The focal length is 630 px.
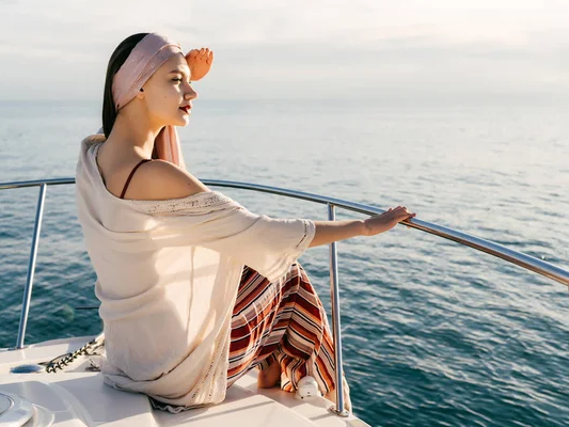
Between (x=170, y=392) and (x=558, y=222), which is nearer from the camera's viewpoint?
(x=170, y=392)

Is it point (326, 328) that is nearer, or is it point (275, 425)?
point (275, 425)

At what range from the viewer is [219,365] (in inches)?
72.5

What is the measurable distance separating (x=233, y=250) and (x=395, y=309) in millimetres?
6415

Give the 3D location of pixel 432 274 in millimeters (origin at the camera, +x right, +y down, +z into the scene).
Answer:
(2168, 897, 9188)

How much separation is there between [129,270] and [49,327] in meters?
6.31

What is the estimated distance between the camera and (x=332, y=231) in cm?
176

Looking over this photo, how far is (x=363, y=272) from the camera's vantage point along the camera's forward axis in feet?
30.2

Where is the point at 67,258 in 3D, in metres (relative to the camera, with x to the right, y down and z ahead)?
(-3.42, 0.72, 10.00)

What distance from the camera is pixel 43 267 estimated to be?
9556 millimetres

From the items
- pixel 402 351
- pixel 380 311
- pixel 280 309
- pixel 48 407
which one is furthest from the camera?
pixel 380 311

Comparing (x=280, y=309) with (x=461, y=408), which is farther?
(x=461, y=408)

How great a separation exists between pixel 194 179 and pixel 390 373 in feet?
15.6

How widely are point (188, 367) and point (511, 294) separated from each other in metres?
7.61

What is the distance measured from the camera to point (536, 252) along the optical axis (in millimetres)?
10517

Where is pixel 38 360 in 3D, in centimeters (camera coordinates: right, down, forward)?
(-91, 54, 234)

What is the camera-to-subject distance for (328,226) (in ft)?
5.77

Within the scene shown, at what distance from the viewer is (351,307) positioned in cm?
785

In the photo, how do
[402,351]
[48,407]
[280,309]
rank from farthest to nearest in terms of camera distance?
[402,351] > [280,309] > [48,407]

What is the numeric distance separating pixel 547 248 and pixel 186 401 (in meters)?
10.2

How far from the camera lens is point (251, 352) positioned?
1.98m

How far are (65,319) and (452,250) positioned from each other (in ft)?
20.1

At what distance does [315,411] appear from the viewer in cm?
203
